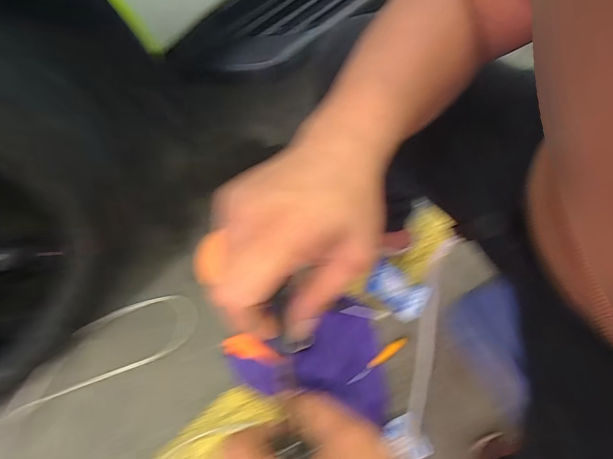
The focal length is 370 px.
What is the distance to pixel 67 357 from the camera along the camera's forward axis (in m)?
0.720

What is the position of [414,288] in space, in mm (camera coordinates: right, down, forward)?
(220, 121, 754)

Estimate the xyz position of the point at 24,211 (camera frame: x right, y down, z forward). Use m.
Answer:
(-0.387, -0.025, 0.507)

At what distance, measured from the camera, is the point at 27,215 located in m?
0.513

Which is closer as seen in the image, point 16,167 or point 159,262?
point 16,167

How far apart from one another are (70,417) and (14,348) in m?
0.165

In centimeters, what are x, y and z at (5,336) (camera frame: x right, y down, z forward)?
(-49.0, 17.5, 60.3)

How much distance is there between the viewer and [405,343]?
700 millimetres

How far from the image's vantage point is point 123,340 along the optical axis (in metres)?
0.734

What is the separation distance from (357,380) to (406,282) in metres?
0.220

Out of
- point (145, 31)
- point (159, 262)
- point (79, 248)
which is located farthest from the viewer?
point (159, 262)

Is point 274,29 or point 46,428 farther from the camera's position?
point 46,428

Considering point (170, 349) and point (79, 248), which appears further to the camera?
point (170, 349)

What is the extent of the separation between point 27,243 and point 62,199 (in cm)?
8.8

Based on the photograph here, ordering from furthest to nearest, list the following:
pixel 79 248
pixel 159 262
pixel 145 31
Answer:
pixel 159 262, pixel 79 248, pixel 145 31

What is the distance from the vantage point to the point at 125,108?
1.980ft

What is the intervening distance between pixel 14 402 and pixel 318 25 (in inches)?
34.13

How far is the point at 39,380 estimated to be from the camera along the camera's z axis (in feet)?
2.306

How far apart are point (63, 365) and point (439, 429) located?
709 mm

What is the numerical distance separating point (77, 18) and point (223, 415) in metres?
0.645

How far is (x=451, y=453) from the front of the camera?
2.031 ft

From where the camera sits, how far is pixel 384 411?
0.652 metres

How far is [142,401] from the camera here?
2.239 ft
